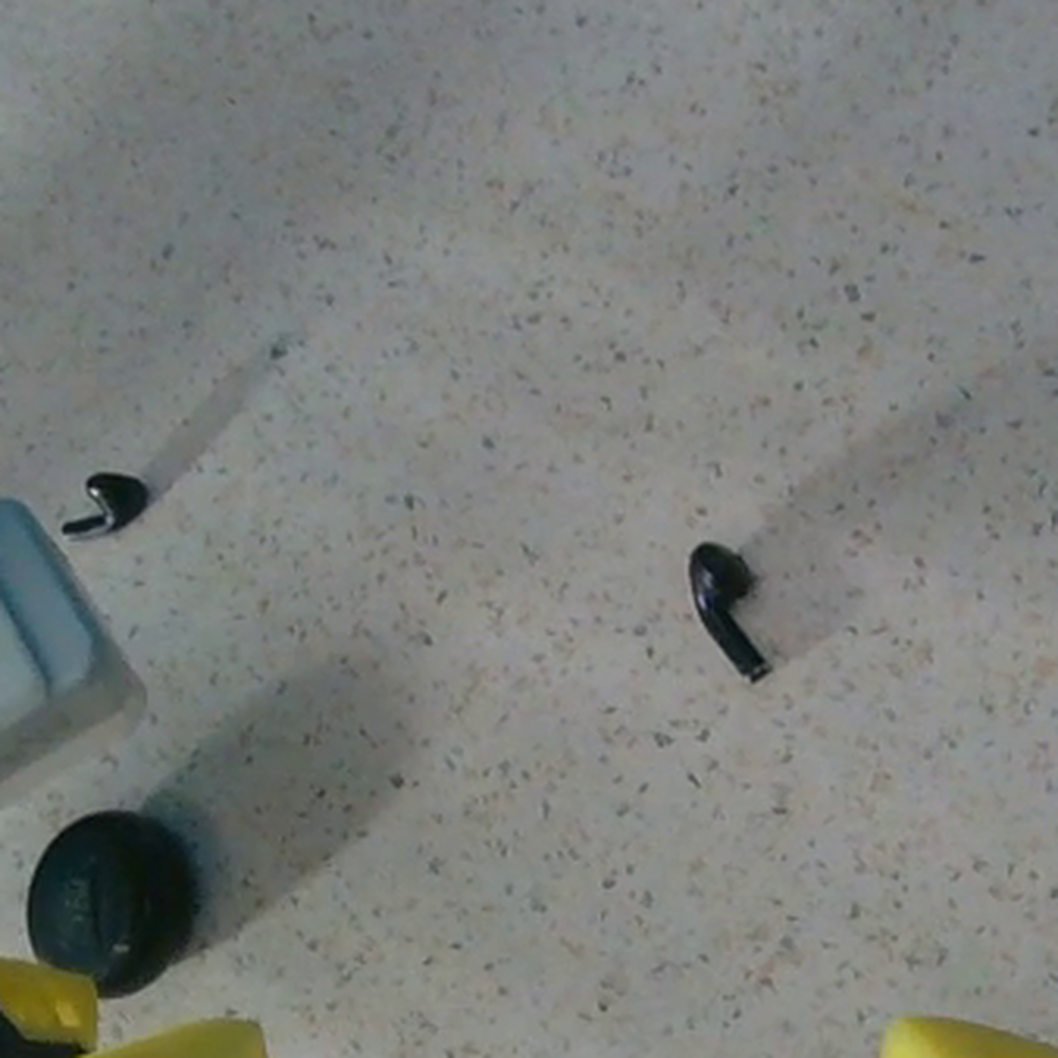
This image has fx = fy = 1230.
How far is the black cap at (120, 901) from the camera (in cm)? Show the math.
True size ≈ 4.6 cm
Edge pixels: (42, 860), (189, 937)
Size in pixels = √((189 − 42)² + (937 − 860)²) = 166 px
Depth = focal length × true size ÷ size in pixels = 1230 × 4.6 ÷ 166 = 34.1 cm
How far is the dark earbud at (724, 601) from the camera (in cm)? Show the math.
True size ≈ 2.9 cm
Edge pixels: (714, 544), (737, 670)
Size in pixels = √((737 − 714)² + (670 − 544)²) = 128 px
Depth = focal length × true size ÷ size in pixels = 1230 × 2.9 ÷ 128 = 27.9 cm
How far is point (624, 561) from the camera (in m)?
0.297
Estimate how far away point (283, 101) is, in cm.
38.4
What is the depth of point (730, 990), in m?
0.263
